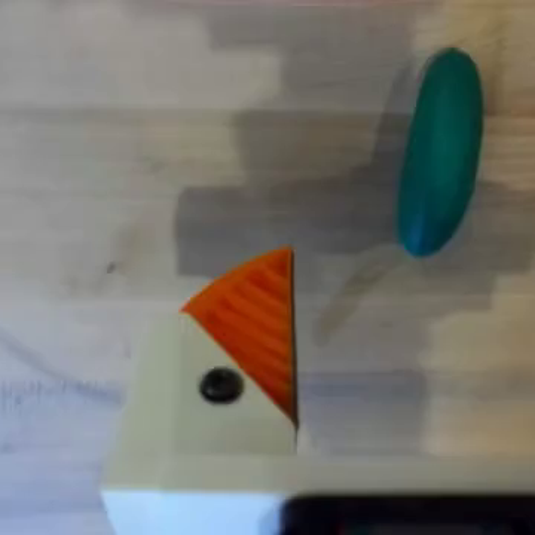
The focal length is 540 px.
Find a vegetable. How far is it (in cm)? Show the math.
Location: (442, 149)
Opposite edges: (421, 256), (462, 50)
Size in the image = sqrt((462 - 421)^2 + (256 - 50)^2) = 210 px
Actual size ≈ 9.1 cm
Depth = focal length * actual size / size in the image = 540 * 9.1 / 210 = 23.4 cm
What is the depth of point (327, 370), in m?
0.288
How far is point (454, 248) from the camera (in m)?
0.275
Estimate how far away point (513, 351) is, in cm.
29.1
